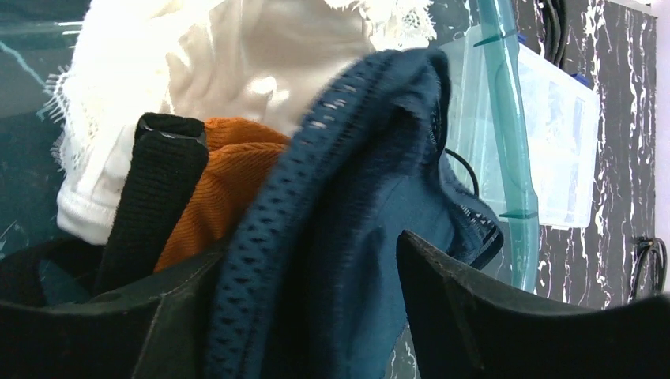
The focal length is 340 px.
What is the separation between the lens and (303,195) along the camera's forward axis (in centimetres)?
8.4

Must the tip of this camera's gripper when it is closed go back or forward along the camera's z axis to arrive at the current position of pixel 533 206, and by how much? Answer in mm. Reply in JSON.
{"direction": "forward", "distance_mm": 46}

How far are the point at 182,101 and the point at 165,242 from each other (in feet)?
0.191

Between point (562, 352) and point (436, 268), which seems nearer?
point (562, 352)

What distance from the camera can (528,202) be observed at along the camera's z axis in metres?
0.193

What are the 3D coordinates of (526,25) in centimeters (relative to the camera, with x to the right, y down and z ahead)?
(20.0, -16.9, 34.1)

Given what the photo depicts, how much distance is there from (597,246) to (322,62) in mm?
493

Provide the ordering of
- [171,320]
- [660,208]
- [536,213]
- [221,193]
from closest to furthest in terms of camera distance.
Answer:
[171,320] → [221,193] → [536,213] → [660,208]

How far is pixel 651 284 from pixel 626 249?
0.146 m

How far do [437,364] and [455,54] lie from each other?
0.708 feet

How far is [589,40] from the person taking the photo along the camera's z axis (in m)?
0.419

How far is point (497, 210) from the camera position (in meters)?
0.206

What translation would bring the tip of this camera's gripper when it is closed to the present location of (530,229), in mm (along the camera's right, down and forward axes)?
(118, 3, 45)

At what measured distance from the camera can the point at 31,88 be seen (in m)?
0.136

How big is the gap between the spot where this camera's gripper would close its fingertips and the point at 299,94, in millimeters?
70

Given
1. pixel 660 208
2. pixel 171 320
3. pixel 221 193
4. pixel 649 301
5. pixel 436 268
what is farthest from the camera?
pixel 660 208

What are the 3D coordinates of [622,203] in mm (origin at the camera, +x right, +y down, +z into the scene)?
(439, 16, 504)

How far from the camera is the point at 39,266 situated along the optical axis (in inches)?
5.41

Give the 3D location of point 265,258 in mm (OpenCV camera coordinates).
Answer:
(-15, 16, 82)

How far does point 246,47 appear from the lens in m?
0.139

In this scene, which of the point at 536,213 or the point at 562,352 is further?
the point at 536,213

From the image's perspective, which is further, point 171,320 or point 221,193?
point 221,193

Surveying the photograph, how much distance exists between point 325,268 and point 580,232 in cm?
45.8

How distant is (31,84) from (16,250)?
0.067 metres

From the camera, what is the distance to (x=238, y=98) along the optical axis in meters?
0.156

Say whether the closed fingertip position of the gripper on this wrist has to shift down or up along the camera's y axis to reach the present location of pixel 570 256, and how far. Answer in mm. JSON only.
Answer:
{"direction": "down", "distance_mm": 60}

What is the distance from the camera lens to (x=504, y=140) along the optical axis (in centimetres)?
19.7
